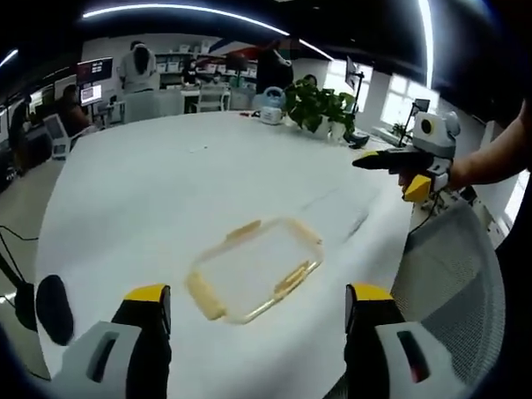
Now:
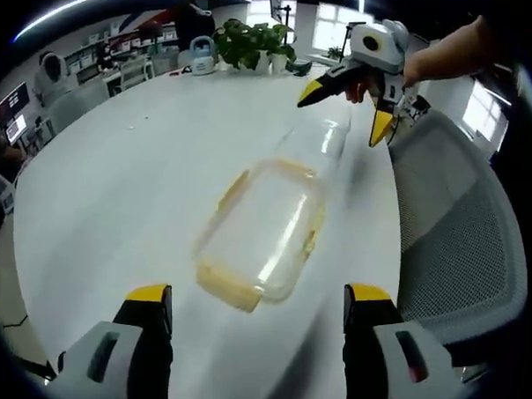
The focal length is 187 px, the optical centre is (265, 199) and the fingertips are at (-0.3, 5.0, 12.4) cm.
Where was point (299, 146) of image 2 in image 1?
[320, 216]
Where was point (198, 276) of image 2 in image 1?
[187, 277]
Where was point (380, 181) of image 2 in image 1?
[381, 264]
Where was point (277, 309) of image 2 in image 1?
[232, 328]
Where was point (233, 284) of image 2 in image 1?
[208, 294]
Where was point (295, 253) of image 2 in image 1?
[269, 294]
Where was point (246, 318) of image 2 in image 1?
[206, 323]
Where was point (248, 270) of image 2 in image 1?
[226, 291]
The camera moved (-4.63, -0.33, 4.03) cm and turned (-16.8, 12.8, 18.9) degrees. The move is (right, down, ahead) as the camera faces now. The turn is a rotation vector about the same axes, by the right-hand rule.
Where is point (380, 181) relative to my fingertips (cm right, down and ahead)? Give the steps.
Match in image 1: (381, 264)
Lens distortion: too large to triangulate
Depth ≈ 27.7 cm
Right of the camera ≈ 19.9 cm
Down from the camera ≈ -3.1 cm
From the fingertips = (right, down, depth) - fingertips = (19.9, -3.1, 27.7) - (-0.3, 5.0, 12.4) = (20.2, -8.1, 15.3) cm
Is that point where the fingertips would close? no
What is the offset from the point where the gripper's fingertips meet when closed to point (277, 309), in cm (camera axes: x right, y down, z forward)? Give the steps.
Match in image 1: (232, 328)
Lens distortion: noticeable, but triangulation still works here
Without the rotation = (232, 328) rotated by (16.8, -12.8, -18.9) degrees = (227, 272)
Disparity in x = 227 - 277 = -50 px
Pixels from centre = 227 - 265 = -38 px
Depth = (focal length × move right - pixels from centre × move ahead) / disparity = (187 × (-4.63) - (-38) × 4.03) / (-50) = (-865.81 - (-153.14)) / (-50) = -712.67 / (-50) = 14.3 cm
Right of the camera ≈ 1.1 cm
Down from the camera ≈ 9.6 cm
From the fingertips = (right, down, depth) - fingertips = (1.1, 9.6, 14.3) - (-0.3, 5.0, 12.4) = (1.4, 4.6, 1.9) cm
Is that point where the fingertips would close? no
